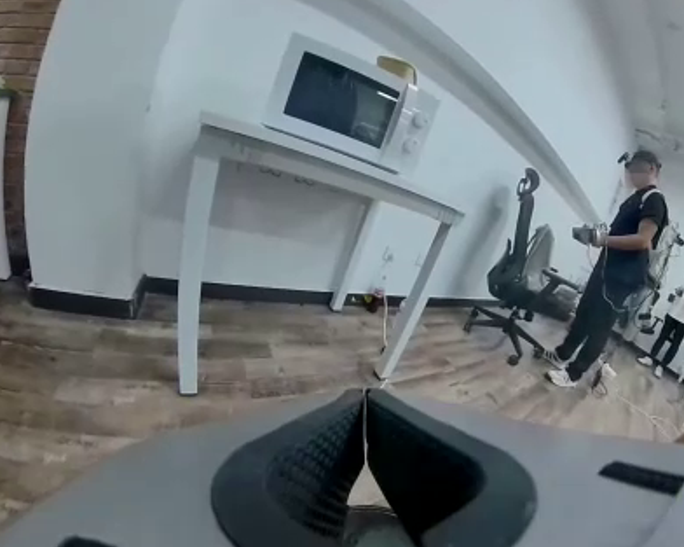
- far object the point at [545, 107] vs the microwave at [339, 109]: point at [545, 107]
- measured depth of the point at [442, 250] (m): 0.85
- the point at [349, 235] observed depth (m): 1.35
- the point at [437, 124] depth estimate (m): 1.25
- true distance the point at [199, 83] to the microwave at [339, 109] (m): 0.61
